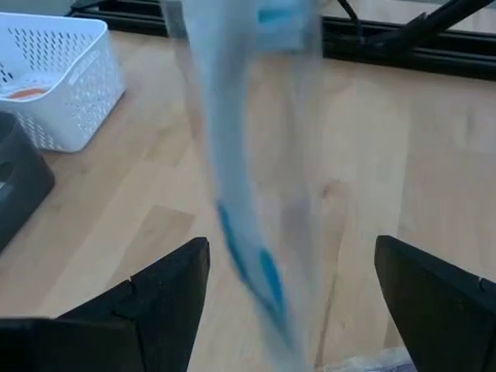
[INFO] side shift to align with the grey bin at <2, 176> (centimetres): left: 23.9
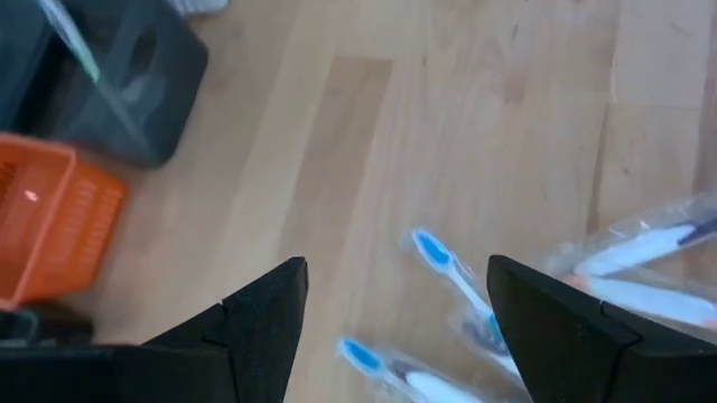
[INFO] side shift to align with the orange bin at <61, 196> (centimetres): left: 21.7
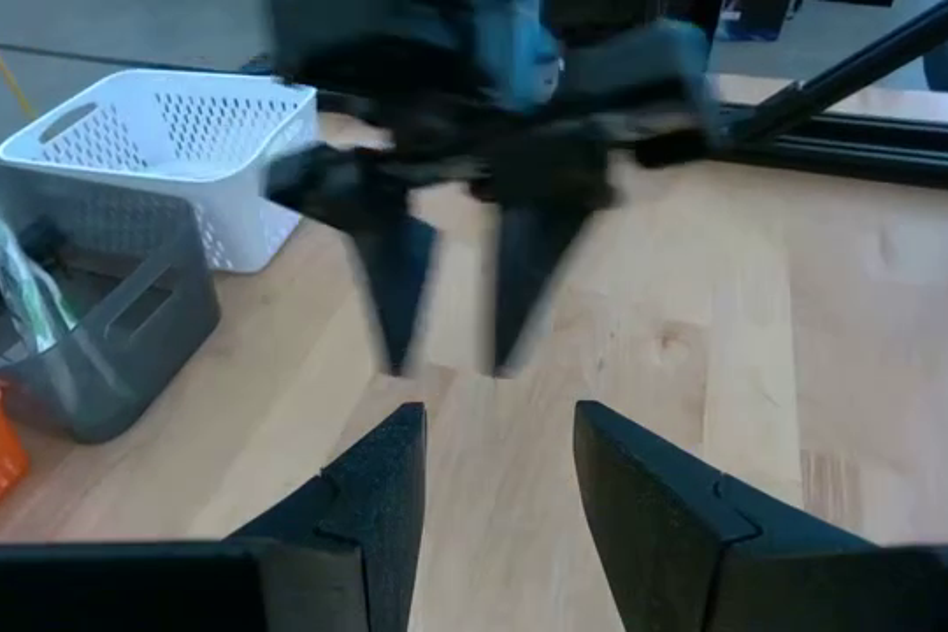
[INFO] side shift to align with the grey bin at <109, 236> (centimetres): left: 24.7
